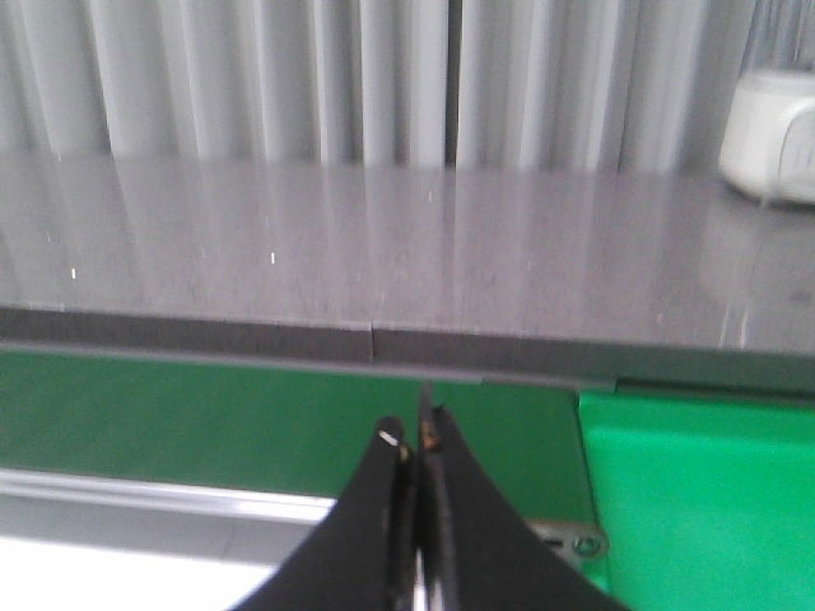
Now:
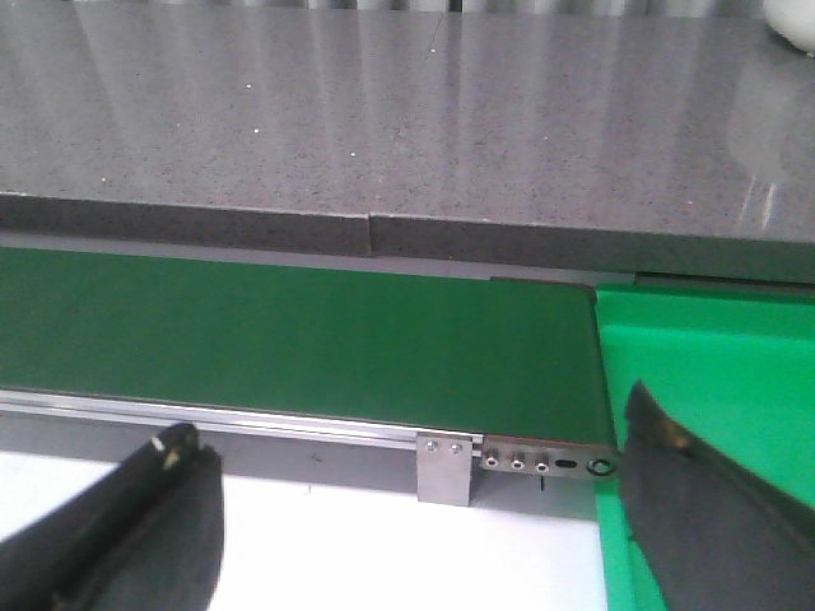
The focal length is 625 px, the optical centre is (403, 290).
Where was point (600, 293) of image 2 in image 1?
[583, 397]
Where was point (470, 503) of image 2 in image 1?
hidden
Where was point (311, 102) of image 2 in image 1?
[321, 236]
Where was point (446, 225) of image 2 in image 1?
[441, 335]
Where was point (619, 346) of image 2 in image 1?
[603, 449]
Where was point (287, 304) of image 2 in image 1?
[295, 402]
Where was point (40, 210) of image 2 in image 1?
[73, 323]
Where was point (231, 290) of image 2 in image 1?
[244, 390]
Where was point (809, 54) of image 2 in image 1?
[762, 203]
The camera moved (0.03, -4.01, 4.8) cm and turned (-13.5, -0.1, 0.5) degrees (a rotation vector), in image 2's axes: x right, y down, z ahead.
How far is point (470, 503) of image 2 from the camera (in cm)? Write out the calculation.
Same point in image 1: hidden, so can't triangulate
Depth by eye ~ 41.3 cm
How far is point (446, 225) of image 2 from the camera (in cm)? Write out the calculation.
Same point in image 1: (441, 335)
Lens distortion: small
With the camera's turn undone = (441, 335) rotated by (13.5, 0.1, -0.5) degrees = (442, 186)
Disparity in y = 186 - 225 = -39 px
Pixels from centre = 186 - 290 = -104 px
Depth = (focal length * move down - pixels from centre * move ahead) / disparity = (625 * (-4.01) - (-104) * 4.8) / (-39) = (-2506.25 - (-499.2)) / (-39) = -2007.05 / (-39) = 51.5 cm
